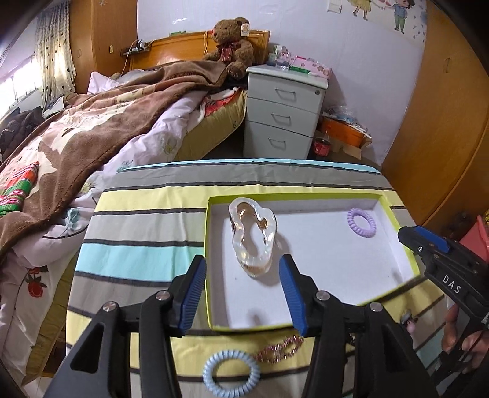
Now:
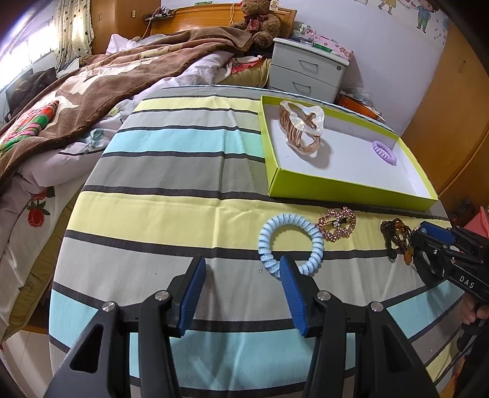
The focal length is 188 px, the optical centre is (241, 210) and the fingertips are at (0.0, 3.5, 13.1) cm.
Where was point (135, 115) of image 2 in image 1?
[96, 218]
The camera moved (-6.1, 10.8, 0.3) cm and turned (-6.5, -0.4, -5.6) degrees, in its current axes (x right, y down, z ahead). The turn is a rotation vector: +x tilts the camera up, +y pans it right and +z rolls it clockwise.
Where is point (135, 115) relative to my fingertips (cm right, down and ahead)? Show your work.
Same point in image 1: (96, 218)
Lens distortion: too large to triangulate
Depth ≈ 22.5 cm
Right of the camera ≈ -16.1 cm
Down from the camera ≈ -14.4 cm
From the fingertips = (right, down, depth) - fingertips = (-16.1, -14.4, 22.5) - (0.0, 3.5, 13.1) = (-16.1, -17.9, 9.4) cm
Would closing now pinch that exact spot? no
